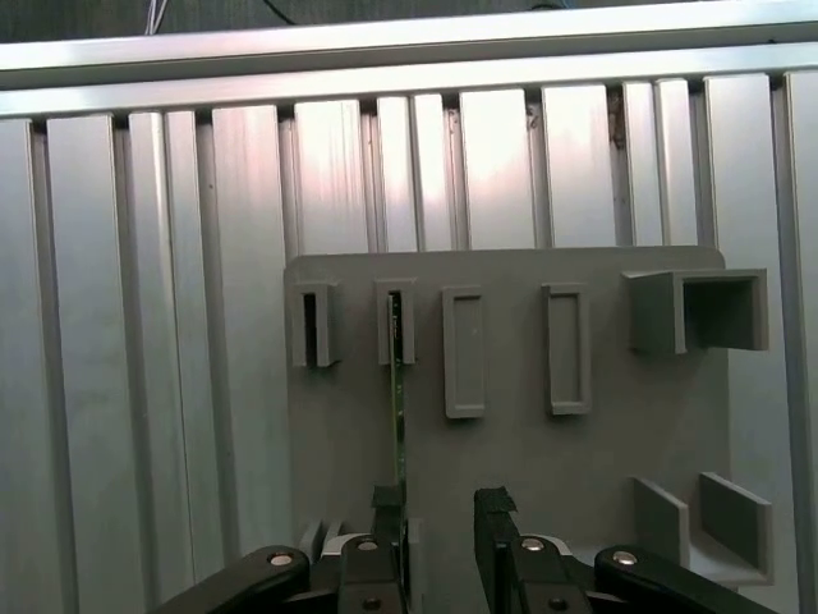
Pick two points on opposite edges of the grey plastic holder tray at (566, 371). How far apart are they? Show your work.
Physical span ≈ 20.4 cm
Edges: (292, 436), (727, 425)
Apparent span = √((727 − 292)² + (436 − 425)²) = 435 px
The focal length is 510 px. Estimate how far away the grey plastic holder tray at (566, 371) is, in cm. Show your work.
Distance = focal length × physical span / apparent span = 510 × 20.4 / 435 = 23.9 cm
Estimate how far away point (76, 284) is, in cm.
23.9
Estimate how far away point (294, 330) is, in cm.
21.5
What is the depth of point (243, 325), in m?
0.24
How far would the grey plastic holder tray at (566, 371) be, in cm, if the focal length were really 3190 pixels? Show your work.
Distance = focal length × physical span / apparent span = 3190 × 20.4 / 435 = 149.6 cm
